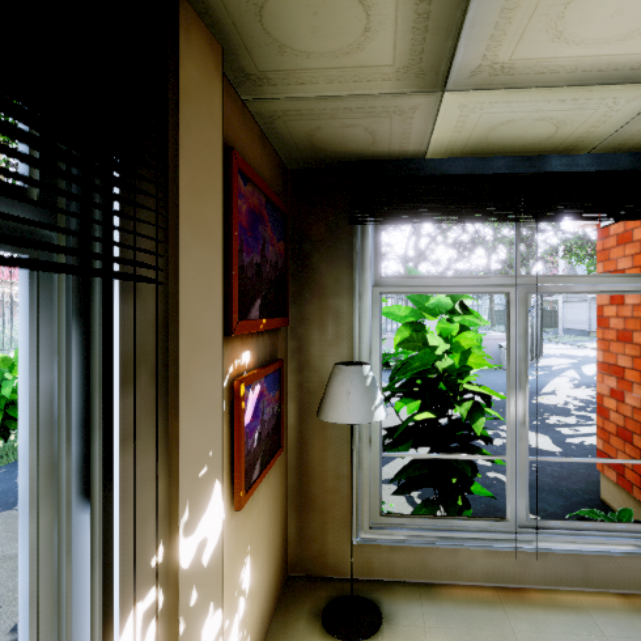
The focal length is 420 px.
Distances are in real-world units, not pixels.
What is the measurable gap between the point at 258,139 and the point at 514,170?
159 cm

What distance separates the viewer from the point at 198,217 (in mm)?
1405

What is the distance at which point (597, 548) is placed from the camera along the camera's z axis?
2633 mm

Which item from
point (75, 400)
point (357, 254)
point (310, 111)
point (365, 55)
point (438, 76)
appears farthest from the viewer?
point (357, 254)

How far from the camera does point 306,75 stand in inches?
67.8

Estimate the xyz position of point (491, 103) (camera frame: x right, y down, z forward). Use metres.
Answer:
(0.81, -1.03, 1.91)

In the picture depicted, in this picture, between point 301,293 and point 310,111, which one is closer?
point 310,111

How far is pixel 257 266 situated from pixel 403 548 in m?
2.15

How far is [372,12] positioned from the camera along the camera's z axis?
4.39 feet

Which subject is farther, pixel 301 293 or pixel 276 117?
pixel 301 293

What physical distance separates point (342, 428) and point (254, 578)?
1.02m

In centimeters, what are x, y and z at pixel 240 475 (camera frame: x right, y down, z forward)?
(-33, 66, 183)

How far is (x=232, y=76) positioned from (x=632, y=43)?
1.54 metres

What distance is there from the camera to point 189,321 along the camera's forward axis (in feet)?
4.46

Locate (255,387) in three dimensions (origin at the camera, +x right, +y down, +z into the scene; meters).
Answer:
(-0.31, 0.32, 2.06)

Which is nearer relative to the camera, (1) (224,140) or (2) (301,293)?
(1) (224,140)

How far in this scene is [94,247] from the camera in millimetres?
937

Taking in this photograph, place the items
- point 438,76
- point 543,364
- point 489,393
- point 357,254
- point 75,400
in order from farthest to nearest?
point 543,364
point 489,393
point 357,254
point 438,76
point 75,400

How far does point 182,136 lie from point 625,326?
14.8 feet

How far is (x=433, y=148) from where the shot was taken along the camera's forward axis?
2461mm

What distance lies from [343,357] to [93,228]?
6.84ft

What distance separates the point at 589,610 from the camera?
249cm

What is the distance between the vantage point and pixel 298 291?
289 cm
